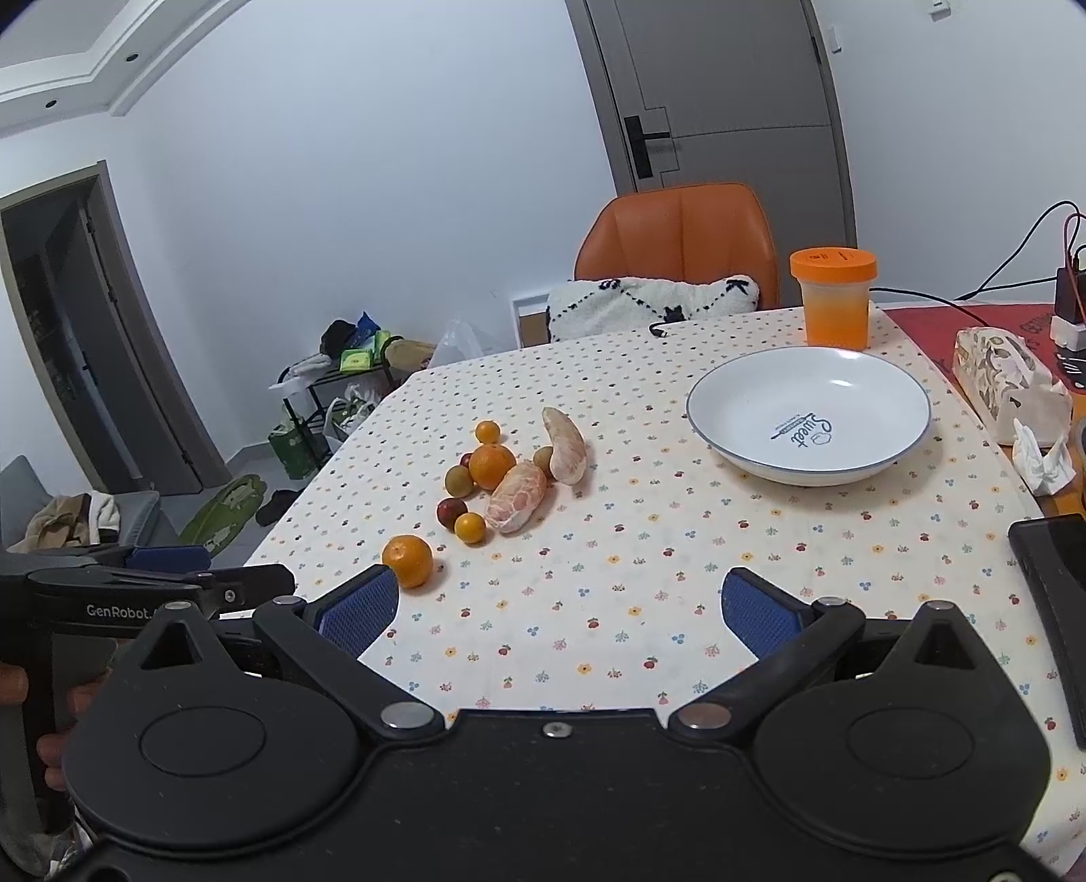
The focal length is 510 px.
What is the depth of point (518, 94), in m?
1.52
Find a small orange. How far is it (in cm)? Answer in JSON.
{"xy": [469, 528], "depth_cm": 38.5}
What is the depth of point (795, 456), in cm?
37.2
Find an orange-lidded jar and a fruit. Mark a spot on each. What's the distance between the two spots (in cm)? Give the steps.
Orange-lidded jar: at (835, 277), depth ≈ 45.6 cm
Fruit: at (405, 555), depth ≈ 35.1 cm
Gap in the image plane ≈ 47.8 cm
Depth gap = 45.6 − 35.1 = 10.5 cm
Straight-line distance = √(gap in the image plane² + depth gap²) = √(47.8² + 10.5²) = 48.9 cm
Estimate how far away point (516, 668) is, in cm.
28.1
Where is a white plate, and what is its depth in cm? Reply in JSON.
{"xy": [797, 414], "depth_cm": 41.9}
